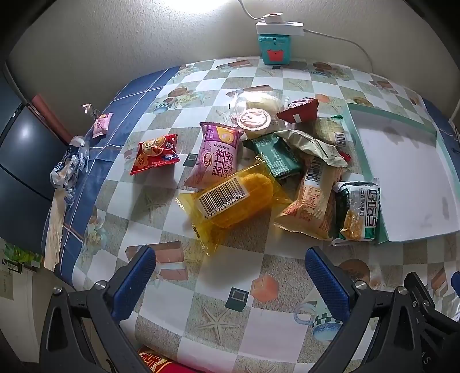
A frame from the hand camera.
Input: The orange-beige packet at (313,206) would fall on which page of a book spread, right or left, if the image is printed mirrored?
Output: Left.
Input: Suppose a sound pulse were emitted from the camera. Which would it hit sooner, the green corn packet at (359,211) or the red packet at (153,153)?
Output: The green corn packet.
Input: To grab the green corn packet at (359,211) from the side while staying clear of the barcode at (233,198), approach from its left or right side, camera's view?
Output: Right.
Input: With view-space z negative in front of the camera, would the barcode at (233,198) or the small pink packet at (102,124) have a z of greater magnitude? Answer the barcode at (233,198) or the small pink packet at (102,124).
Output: The small pink packet.
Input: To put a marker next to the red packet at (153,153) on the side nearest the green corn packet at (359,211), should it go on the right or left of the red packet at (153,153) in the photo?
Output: Right.
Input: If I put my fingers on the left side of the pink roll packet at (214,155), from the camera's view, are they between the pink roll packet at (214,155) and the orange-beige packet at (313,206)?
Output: No.
